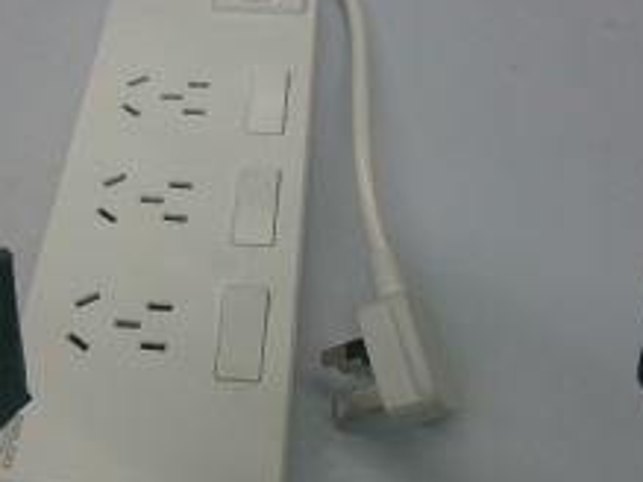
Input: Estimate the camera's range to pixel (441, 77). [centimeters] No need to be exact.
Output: 27
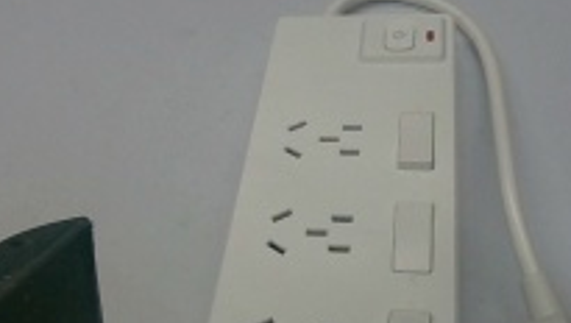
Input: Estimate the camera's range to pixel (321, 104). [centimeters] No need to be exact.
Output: 26
